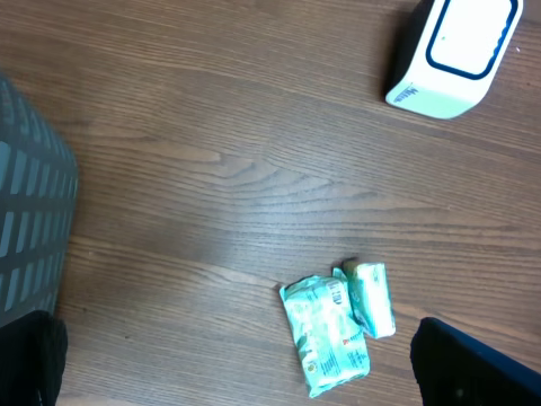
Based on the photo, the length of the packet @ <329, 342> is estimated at 113mm.
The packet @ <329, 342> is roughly 67mm across.
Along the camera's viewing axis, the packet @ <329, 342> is 385mm out.
